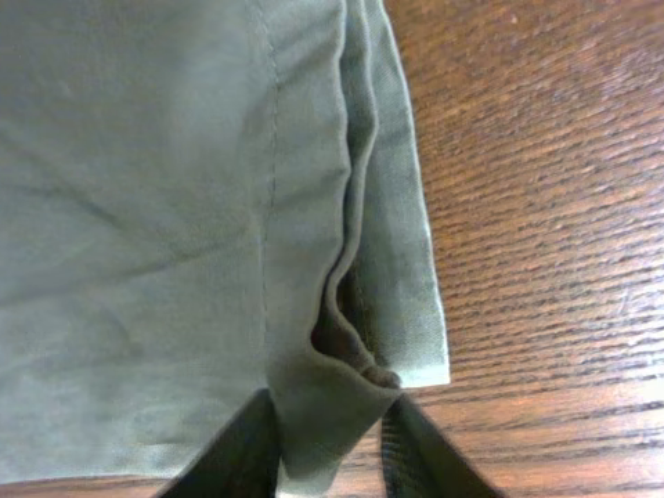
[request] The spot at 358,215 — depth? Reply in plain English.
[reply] The spot at 358,215 is at a depth of 10.3 cm.
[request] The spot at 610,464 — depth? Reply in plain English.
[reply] The spot at 610,464 is at a depth of 10.3 cm.
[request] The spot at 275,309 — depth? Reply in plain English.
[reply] The spot at 275,309 is at a depth of 11.6 cm.
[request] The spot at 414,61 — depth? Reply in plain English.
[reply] The spot at 414,61 is at a depth of 9.1 cm.
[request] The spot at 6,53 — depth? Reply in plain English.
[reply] The spot at 6,53 is at a depth of 12.0 cm.
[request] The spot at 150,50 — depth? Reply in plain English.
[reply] The spot at 150,50 is at a depth of 10.8 cm.
